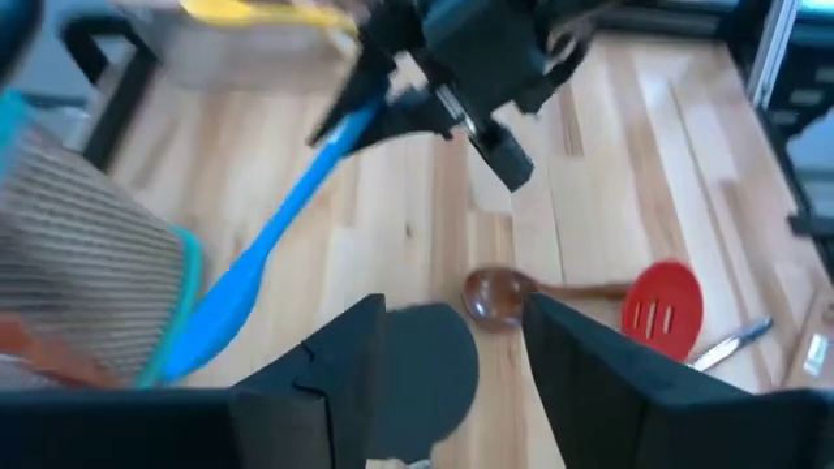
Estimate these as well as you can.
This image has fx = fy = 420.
Query: How far does the brown spoon at pixel column 497, row 285 sit from the gripper fingertips (mm)? Format: JSON
Result: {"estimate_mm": 254}
